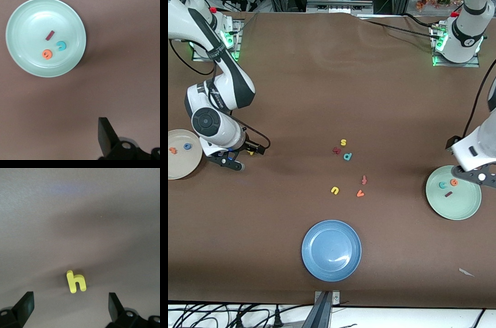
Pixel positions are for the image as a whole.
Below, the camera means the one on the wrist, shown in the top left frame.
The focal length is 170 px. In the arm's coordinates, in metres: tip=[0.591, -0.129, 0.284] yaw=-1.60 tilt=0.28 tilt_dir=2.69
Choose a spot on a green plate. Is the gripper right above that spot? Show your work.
Green plate: pixel (23, 24)
Spot straight below the gripper: (67, 44)
Error right in the picture ≈ -0.112 m
Error up in the picture ≈ 0.051 m
Picture right, in the arm's axes = (cos(yaw), sin(yaw)) = (cos(-1.60), sin(-1.60)) = (-0.029, -1.000)
Picture up, in the arm's axes = (-sin(yaw), cos(yaw)) = (1.000, -0.029)
Move = error right × picture right + error up × picture up = -0.112 × (-0.029, -1.000) + 0.051 × (1.000, -0.029) = (0.054, 0.111) m
Goal = tip + move = (0.591, -0.129) + (0.054, 0.111) = (0.645, -0.018) m
Length of the move = √(0.054² + 0.111²) = 0.123 m
Lined up (within 0.02 m)? 0.123 ≥ 0.02, so no
